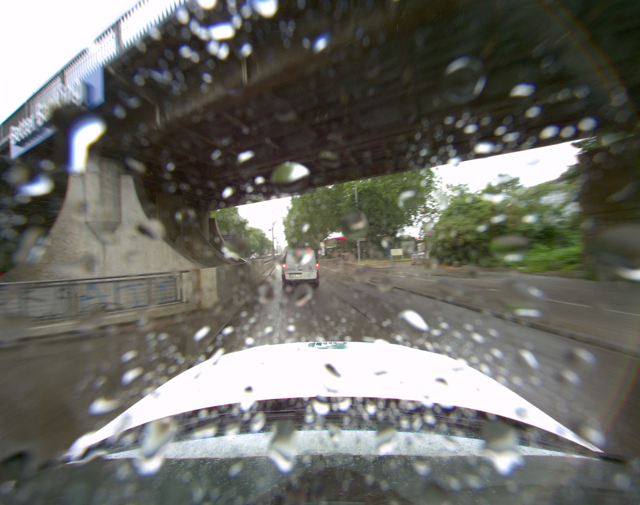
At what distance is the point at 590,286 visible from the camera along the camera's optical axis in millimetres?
7685

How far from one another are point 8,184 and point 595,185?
27246 mm

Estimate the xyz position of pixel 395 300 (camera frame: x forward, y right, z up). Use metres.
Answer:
(7.77, 2.32, -1.57)

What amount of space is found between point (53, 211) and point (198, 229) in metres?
13.8

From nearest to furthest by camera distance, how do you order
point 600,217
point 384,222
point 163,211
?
1. point 600,217
2. point 163,211
3. point 384,222

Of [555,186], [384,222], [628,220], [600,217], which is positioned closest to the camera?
[628,220]

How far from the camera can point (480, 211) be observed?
1601 cm

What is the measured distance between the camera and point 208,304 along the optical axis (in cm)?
604

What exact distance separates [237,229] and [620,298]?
253 ft

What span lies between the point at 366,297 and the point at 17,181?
18.1 metres

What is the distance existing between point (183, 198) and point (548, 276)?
57.5 ft

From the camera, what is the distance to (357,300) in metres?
7.90

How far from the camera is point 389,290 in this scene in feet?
32.0

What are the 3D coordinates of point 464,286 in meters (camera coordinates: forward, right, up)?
(9.30, 5.45, -1.35)

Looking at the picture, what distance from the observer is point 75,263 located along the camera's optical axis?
7740 millimetres

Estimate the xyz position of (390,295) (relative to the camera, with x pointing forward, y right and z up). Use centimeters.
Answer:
(871, 239, -160)

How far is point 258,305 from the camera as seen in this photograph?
7374mm

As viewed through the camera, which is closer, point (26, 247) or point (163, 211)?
point (163, 211)

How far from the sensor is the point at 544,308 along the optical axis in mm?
5609

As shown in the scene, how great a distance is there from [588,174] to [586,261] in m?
3.11

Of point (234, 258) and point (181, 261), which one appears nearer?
point (181, 261)

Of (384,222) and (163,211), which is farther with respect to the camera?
(384,222)

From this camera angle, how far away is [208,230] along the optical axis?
678 inches
